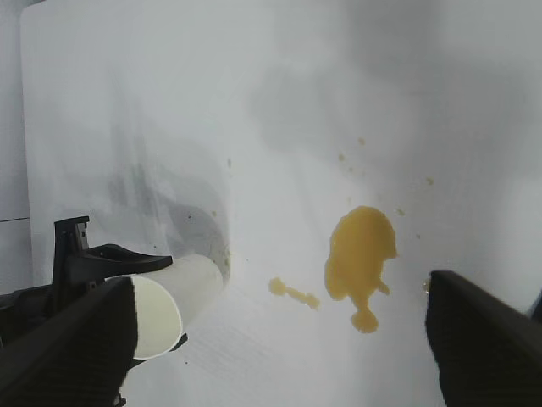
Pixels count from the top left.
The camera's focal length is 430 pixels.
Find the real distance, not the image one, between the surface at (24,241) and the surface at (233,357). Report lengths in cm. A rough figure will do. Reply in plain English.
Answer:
It's about 60 centimeters.
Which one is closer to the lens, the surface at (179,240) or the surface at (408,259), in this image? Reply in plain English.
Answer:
Closer: the surface at (408,259)
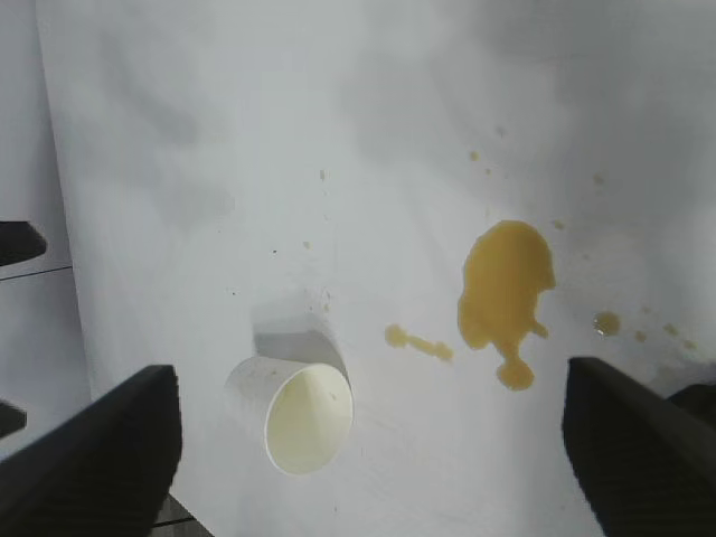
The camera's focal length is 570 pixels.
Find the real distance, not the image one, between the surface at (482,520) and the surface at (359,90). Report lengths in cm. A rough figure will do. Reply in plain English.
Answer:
It's about 26 centimeters.
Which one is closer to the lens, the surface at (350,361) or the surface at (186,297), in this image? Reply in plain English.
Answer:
Closer: the surface at (350,361)
